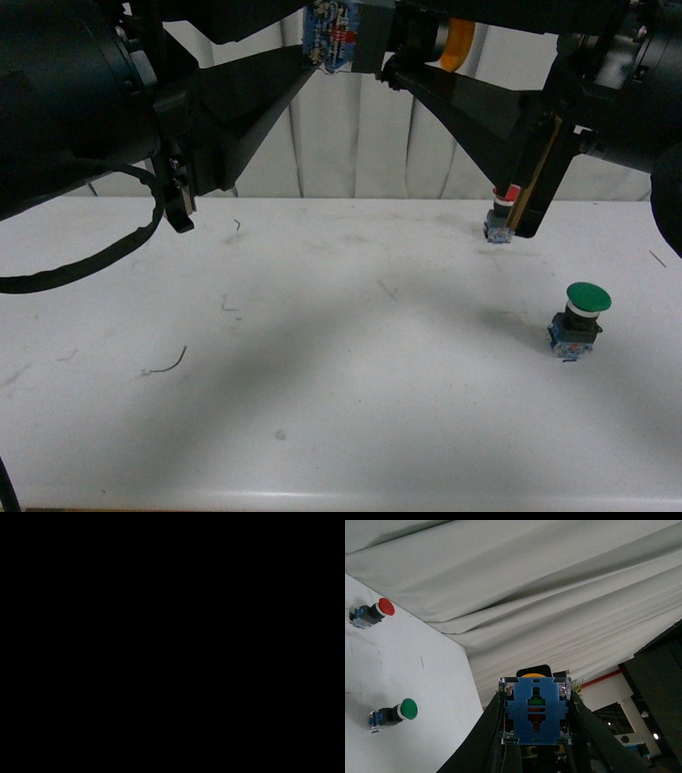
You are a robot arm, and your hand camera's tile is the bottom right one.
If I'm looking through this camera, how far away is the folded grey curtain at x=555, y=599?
I'd say 76.3 cm.
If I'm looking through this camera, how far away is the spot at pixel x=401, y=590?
I'd say 53.0 cm.
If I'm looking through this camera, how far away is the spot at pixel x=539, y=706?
I'd say 9.0 cm.
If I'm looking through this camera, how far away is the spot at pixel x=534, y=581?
I'd say 66.0 cm.
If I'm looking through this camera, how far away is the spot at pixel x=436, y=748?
I'd say 50.1 cm.
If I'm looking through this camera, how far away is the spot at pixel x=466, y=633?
I'd say 80.6 cm.
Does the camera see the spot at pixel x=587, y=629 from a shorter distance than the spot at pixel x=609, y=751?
No
